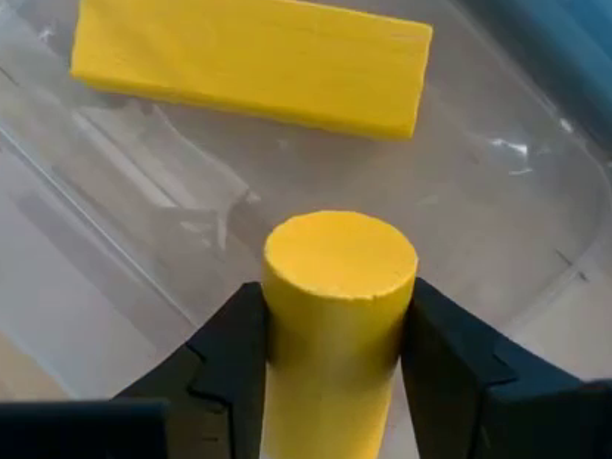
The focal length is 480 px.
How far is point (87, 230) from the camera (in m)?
0.148
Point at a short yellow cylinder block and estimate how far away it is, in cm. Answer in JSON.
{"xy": [339, 272], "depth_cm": 8.6}
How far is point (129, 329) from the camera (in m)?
0.150
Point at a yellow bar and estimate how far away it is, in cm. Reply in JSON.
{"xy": [249, 53], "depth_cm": 12.0}
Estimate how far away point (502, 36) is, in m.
0.140
